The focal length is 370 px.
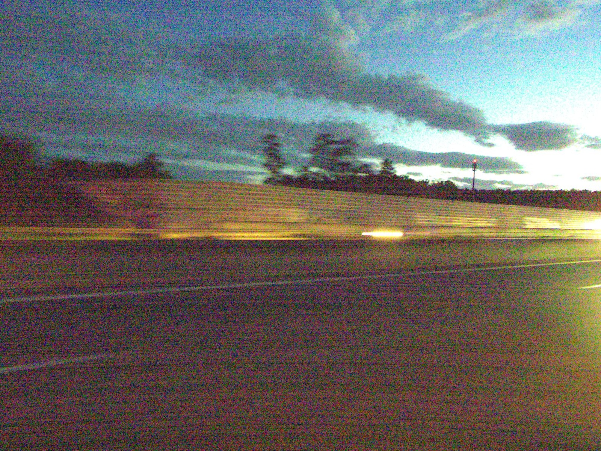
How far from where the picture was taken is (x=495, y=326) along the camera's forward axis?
18.7ft

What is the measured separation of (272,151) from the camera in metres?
67.5

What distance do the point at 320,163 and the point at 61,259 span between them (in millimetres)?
56303

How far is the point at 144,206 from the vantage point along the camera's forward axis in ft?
91.3

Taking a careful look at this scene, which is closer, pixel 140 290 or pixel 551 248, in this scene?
pixel 140 290

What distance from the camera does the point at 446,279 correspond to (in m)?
10.8

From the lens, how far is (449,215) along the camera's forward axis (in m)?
45.2

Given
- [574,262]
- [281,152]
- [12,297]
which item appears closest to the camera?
[12,297]

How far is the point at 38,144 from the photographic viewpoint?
113 ft

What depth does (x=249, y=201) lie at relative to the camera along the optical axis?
3097 cm

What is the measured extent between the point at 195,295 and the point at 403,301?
414 cm

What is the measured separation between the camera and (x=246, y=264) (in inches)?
398

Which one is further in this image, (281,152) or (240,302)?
(281,152)

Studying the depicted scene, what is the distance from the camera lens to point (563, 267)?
48.9 ft

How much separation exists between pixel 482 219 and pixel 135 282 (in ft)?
160

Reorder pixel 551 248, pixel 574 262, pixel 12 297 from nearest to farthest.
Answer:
pixel 12 297, pixel 574 262, pixel 551 248

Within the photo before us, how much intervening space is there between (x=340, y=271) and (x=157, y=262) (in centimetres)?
555

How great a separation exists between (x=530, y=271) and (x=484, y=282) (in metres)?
4.40

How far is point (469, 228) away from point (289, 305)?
45.8m

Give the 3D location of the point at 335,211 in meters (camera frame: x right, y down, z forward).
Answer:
(3.42, -1.35, 35.86)

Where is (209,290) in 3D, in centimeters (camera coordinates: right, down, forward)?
(-195, 133, 787)

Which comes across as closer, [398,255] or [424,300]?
[424,300]

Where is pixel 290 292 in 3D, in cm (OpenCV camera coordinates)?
(-23, 139, 796)
